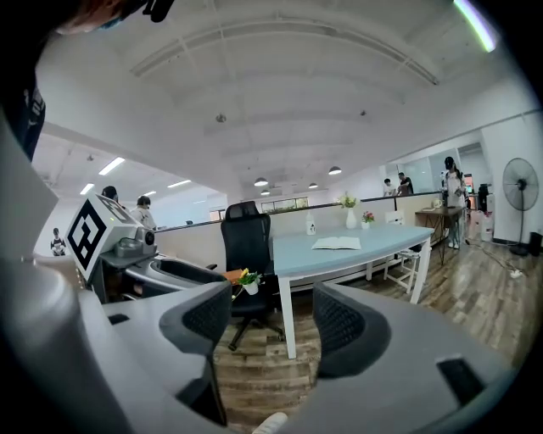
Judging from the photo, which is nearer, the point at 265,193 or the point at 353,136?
the point at 353,136

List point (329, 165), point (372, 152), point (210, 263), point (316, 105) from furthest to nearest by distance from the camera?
point (329, 165)
point (372, 152)
point (316, 105)
point (210, 263)

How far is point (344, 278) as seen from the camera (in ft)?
4.547

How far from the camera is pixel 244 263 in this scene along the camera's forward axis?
3.834 feet

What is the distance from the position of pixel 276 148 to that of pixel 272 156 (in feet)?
1.321

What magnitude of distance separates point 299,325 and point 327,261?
2.821ft

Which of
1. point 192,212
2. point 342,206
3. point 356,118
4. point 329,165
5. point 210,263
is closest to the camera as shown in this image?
point 342,206

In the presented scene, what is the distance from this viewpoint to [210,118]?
251.4cm

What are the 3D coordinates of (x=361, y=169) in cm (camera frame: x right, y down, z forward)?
(358.3, -200.9, 430.2)

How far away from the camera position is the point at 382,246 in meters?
0.558

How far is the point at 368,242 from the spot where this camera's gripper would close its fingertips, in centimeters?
83.2

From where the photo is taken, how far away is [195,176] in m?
3.241

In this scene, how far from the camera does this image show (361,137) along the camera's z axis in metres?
3.728

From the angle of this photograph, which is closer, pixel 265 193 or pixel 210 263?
pixel 210 263

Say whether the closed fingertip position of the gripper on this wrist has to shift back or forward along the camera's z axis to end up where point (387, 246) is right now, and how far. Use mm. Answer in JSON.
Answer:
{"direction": "forward", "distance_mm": 437}

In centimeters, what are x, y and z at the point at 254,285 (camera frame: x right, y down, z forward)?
(-12.3, 47.9, 86.6)

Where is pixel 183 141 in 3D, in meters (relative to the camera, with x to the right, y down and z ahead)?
(-2.037, -1.810, 2.377)

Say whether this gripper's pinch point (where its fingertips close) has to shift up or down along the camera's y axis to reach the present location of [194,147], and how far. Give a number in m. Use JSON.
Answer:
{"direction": "up", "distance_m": 1.955}

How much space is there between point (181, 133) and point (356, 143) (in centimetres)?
582.1

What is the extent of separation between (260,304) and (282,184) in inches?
242.53

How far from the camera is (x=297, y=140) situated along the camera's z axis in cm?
405.0

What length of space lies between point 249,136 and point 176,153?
225.3 centimetres

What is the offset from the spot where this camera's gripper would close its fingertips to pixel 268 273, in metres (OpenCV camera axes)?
(-0.009, 0.286, 0.662)

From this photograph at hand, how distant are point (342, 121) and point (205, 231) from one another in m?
4.763

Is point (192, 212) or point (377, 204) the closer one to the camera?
point (377, 204)

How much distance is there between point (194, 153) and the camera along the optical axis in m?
2.901

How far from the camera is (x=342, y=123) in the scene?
322.8cm
